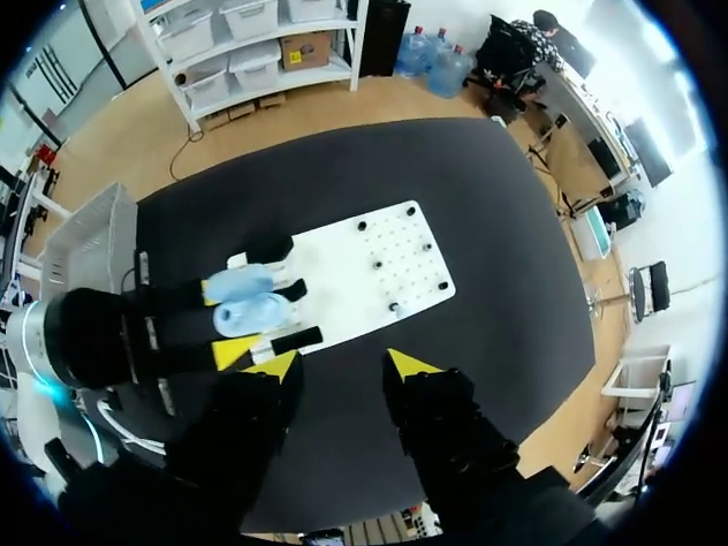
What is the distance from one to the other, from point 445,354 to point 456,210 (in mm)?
232

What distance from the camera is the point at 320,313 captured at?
1.016 ft

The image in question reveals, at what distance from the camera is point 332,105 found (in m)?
1.315

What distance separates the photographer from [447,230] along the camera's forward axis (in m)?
0.369

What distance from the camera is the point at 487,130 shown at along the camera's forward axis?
44.7 cm

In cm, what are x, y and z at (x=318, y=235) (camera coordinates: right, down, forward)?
(-6.3, -5.2, 33.3)

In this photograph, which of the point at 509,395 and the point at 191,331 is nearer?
the point at 191,331

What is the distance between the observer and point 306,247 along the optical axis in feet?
1.072

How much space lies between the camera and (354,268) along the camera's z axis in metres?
0.329

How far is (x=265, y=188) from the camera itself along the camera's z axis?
34.7 centimetres

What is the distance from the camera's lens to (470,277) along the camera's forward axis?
35.6 cm

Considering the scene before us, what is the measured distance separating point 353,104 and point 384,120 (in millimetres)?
249

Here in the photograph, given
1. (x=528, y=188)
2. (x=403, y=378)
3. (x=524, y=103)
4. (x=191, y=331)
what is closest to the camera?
(x=403, y=378)

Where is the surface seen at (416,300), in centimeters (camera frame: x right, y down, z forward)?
(7.2, 3.7, 33.1)

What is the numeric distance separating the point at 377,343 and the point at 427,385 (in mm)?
239

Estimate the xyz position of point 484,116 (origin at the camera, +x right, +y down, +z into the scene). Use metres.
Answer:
(0.985, -1.232, 1.480)

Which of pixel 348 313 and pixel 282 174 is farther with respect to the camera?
pixel 282 174

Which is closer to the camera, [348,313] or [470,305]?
[348,313]

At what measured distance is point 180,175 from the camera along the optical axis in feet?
3.583

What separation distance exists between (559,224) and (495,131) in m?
0.264

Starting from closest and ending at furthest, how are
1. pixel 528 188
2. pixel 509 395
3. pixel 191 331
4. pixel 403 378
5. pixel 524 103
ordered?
pixel 403 378, pixel 191 331, pixel 509 395, pixel 528 188, pixel 524 103

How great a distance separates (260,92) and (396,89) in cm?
97.5

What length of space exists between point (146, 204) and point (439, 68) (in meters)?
1.921
